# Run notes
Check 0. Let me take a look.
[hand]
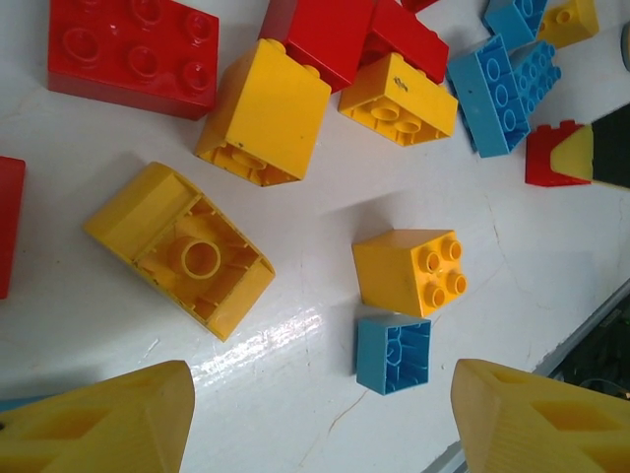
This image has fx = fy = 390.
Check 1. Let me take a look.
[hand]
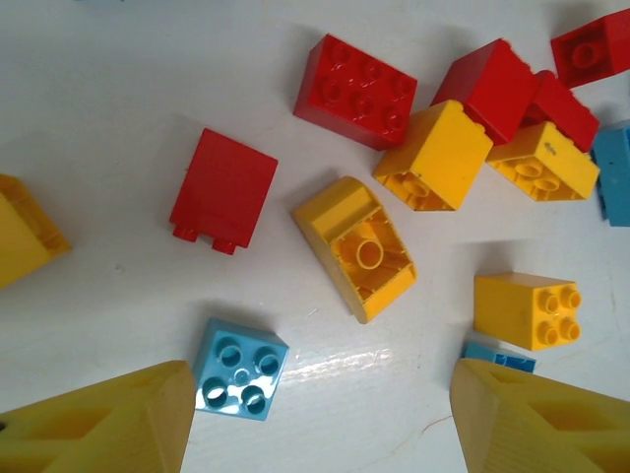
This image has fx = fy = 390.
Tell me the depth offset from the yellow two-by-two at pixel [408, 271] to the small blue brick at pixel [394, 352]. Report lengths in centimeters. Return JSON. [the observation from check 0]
{"answer_cm": 2.9}
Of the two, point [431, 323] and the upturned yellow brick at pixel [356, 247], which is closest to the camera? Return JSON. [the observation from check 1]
{"answer": "upturned yellow brick at pixel [356, 247]"}
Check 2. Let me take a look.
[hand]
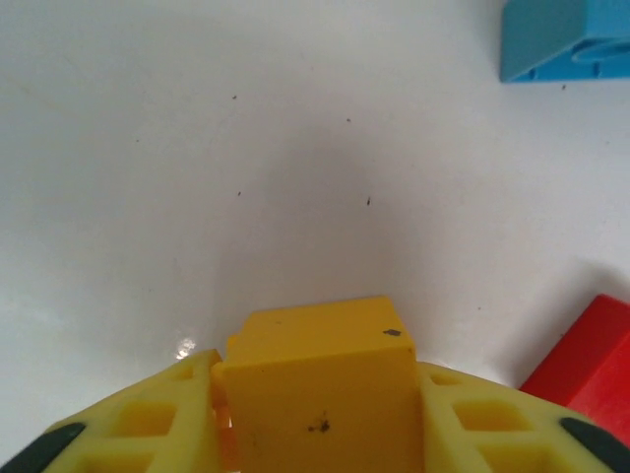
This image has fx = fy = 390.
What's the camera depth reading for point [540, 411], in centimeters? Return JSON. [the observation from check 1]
{"answer_cm": 6.9}
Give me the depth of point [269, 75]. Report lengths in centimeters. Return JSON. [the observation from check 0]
{"answer_cm": 13.0}
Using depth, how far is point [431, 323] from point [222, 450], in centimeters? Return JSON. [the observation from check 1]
{"answer_cm": 12.1}
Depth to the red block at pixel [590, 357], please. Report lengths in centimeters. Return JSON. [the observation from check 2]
{"answer_cm": 9.7}
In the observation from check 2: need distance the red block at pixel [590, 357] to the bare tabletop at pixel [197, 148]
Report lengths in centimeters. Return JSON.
{"answer_cm": 11.4}
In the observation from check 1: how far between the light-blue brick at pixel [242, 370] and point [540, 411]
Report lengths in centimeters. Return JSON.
{"answer_cm": 10.9}
